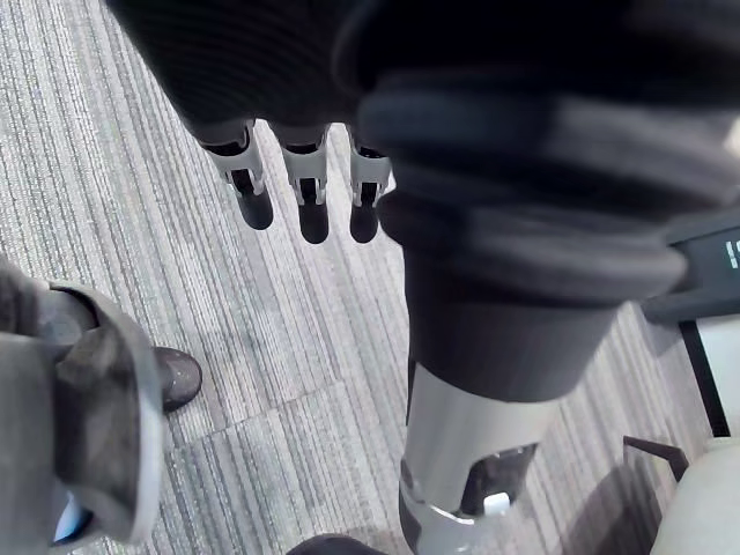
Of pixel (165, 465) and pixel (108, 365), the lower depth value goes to pixel (108, 365).
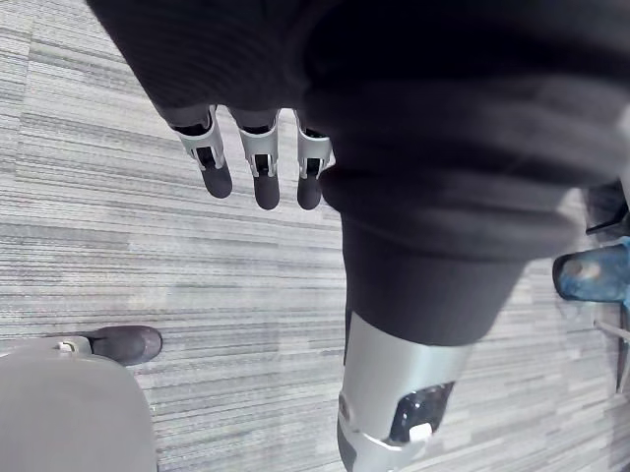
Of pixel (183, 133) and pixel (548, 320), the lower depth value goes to pixel (183, 133).
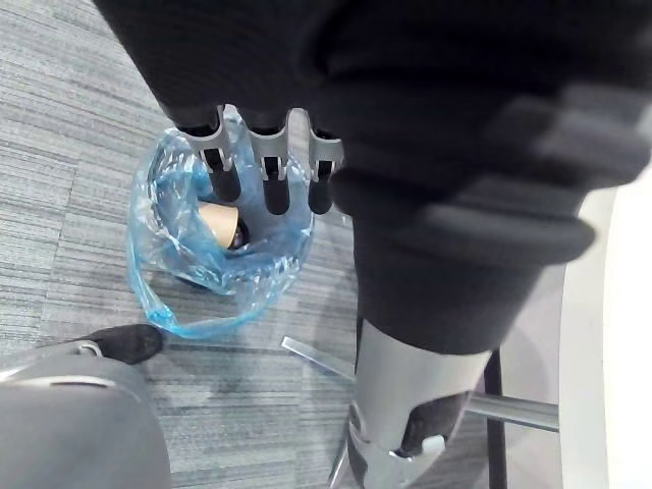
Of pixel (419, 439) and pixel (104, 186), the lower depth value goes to pixel (419, 439).
